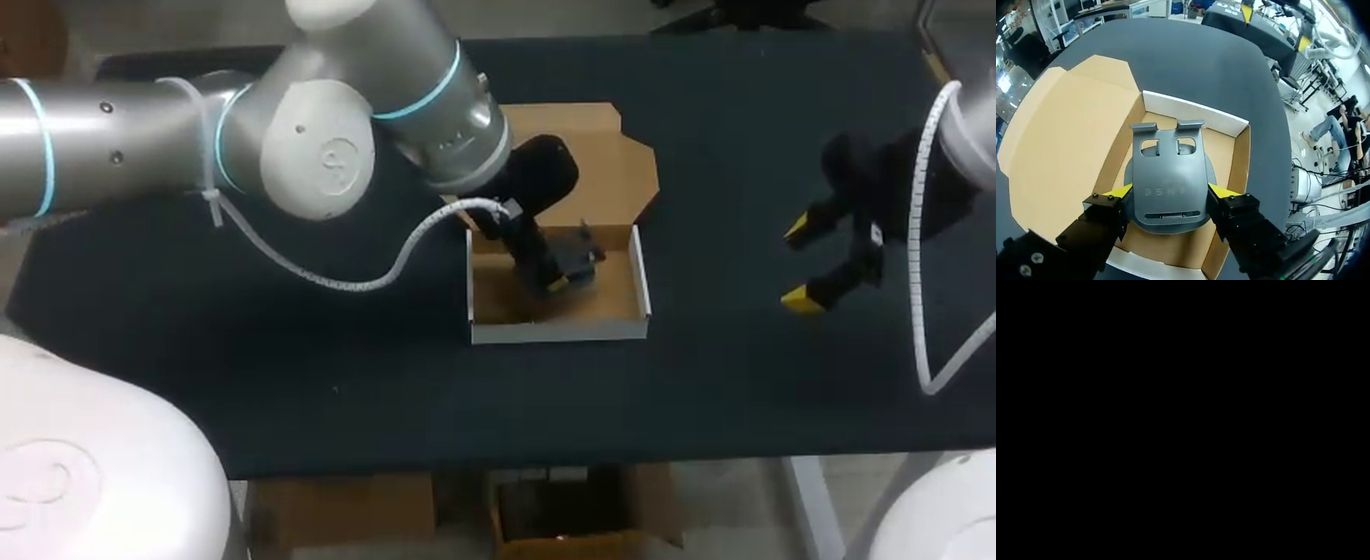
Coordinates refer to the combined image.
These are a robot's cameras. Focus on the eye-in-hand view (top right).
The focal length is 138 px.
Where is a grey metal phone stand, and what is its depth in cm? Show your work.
Location: (1168, 179)
Edge pixels: (1131, 179), (1207, 176)
Apparent size = √((1207 − 1131)² + (179 − 176)²) = 76 px
Real size ≈ 6.2 cm
Distance from the camera = focal length × real size ÷ apparent size = 138 × 6.2 ÷ 76 = 11.3 cm
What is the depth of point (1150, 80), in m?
0.236
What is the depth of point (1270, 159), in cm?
17.9
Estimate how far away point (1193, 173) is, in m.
0.109
